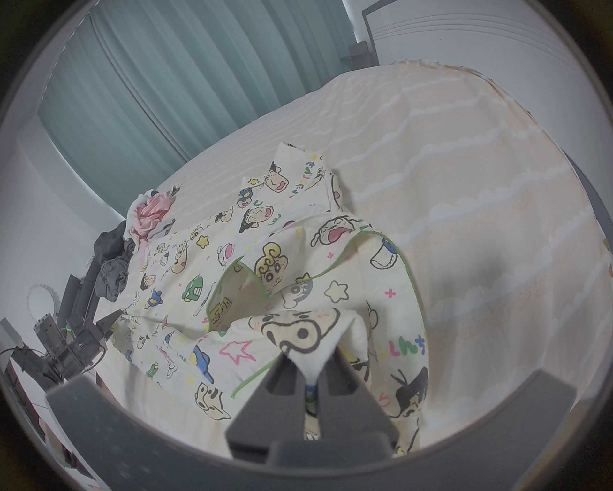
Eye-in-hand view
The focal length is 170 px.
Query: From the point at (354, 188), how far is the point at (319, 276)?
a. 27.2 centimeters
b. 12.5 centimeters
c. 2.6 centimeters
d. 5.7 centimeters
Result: b
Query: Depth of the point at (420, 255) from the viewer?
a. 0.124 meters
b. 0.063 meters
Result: a
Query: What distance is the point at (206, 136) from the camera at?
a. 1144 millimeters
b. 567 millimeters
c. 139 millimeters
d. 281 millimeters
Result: a
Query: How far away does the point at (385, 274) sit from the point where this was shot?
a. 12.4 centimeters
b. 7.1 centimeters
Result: a
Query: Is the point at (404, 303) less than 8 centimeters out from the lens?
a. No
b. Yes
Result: a
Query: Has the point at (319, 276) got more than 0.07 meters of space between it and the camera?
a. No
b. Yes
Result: b
